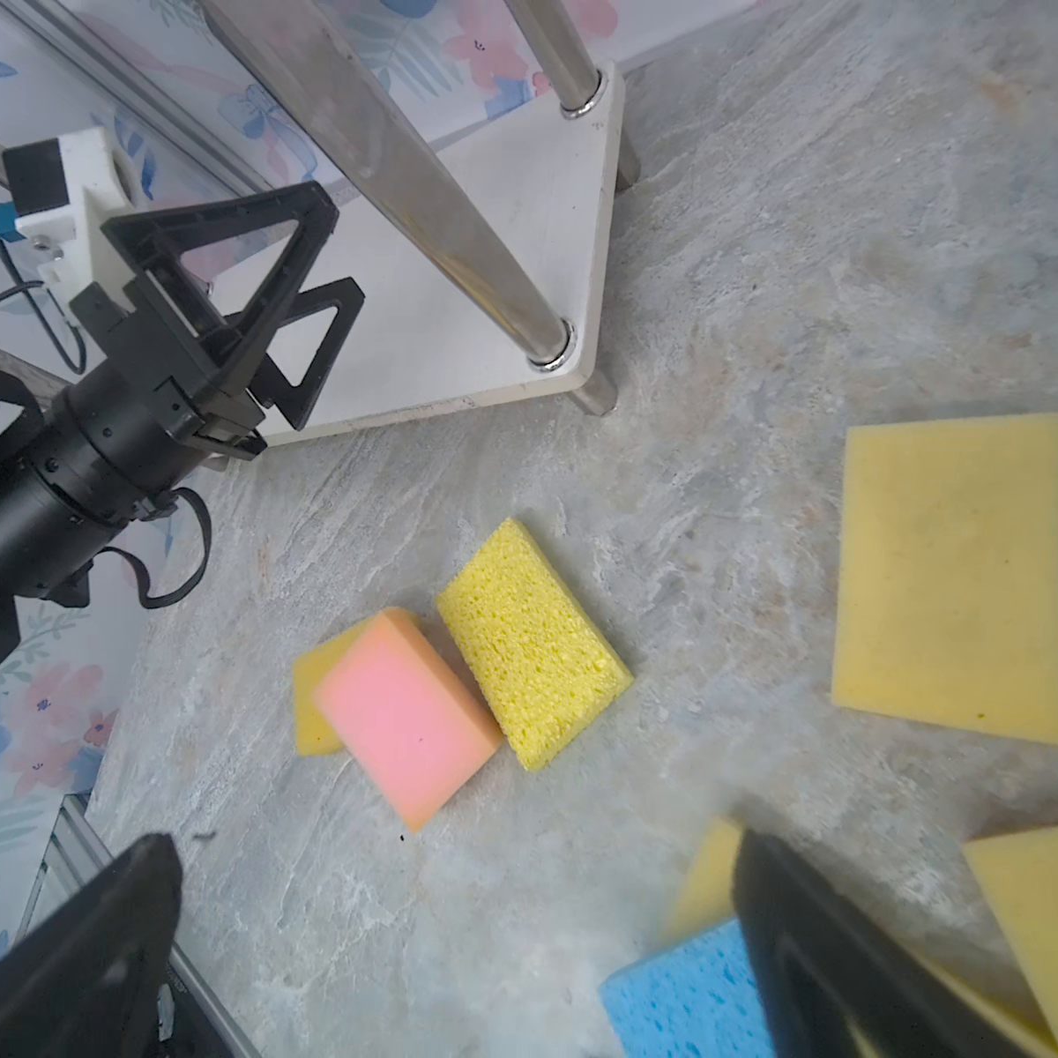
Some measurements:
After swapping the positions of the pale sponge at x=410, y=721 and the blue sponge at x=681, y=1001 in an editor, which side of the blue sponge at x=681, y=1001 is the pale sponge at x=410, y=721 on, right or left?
right
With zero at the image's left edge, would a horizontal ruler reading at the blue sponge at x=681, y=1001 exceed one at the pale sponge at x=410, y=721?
yes
